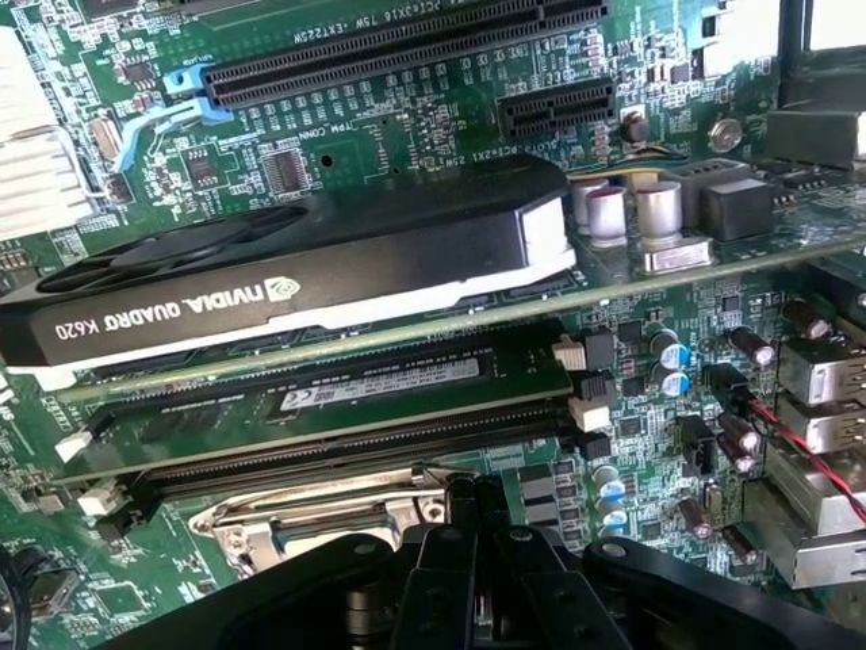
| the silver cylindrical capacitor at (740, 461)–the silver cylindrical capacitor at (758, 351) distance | 3.8 centimetres |
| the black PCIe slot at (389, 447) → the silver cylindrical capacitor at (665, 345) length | 8.7 centimetres |
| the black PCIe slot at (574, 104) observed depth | 12.0 centimetres |
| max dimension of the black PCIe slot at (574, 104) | 2.6 centimetres |
